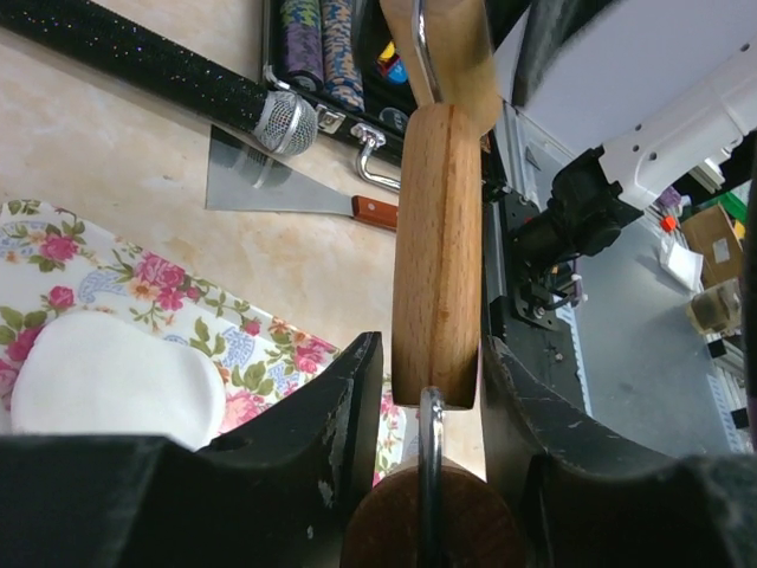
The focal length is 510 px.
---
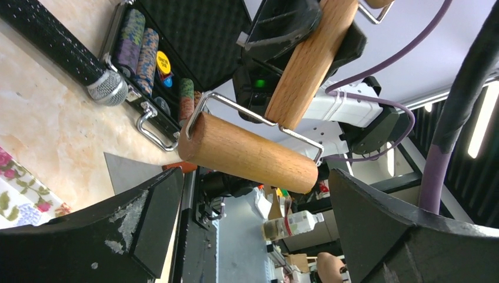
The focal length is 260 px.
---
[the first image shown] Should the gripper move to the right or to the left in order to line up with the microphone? left
